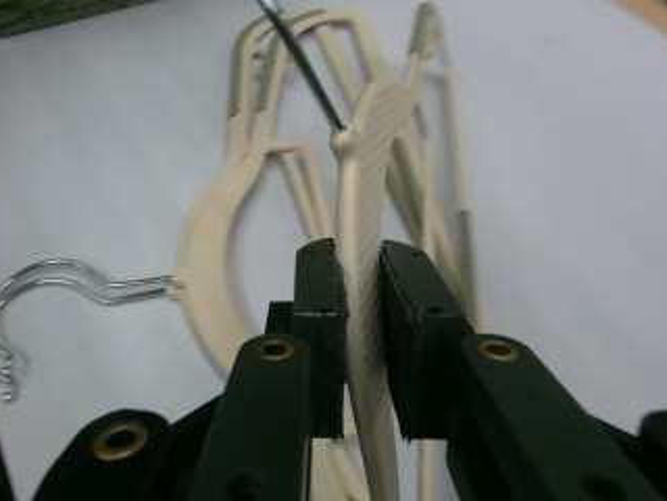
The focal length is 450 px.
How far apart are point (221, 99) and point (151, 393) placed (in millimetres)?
178

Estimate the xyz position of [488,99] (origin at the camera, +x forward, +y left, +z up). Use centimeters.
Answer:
(30.0, -10.2, 9.9)

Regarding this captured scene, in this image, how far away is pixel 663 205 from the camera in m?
0.26

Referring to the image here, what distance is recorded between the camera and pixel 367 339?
0.287 ft

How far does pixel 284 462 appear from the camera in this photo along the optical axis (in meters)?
0.05

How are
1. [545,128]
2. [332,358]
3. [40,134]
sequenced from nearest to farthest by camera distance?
[332,358]
[40,134]
[545,128]

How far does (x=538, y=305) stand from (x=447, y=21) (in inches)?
9.33

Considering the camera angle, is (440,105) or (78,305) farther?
(440,105)

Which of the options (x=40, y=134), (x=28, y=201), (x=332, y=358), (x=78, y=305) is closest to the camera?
(x=332, y=358)

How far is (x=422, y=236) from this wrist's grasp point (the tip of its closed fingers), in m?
0.12

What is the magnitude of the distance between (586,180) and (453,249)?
0.10 m

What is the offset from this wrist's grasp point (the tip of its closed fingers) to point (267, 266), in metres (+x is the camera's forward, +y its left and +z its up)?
(0.101, 0.036, -0.001)

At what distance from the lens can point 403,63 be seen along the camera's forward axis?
311 millimetres

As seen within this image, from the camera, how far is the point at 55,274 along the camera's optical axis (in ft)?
0.66

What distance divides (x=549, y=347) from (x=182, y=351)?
0.16 meters

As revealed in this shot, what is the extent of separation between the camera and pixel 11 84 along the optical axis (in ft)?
0.86

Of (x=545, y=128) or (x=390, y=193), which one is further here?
(x=545, y=128)

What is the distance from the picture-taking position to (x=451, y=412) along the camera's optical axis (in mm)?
73

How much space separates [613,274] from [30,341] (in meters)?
0.27

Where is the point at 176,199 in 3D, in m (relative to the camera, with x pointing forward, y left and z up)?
(0.230, 0.081, 0.026)

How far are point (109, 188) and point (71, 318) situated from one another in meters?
0.07

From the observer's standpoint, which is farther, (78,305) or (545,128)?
(545,128)

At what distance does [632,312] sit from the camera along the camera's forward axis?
0.728 ft

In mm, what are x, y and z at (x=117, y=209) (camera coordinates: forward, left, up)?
(222, 108, 20)

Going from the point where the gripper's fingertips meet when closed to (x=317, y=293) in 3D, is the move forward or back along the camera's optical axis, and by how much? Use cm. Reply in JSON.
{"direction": "back", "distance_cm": 3.2}

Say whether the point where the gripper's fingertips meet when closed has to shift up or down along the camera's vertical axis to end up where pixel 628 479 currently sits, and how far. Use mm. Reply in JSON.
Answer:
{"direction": "down", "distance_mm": 17}

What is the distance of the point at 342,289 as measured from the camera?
3.37 inches
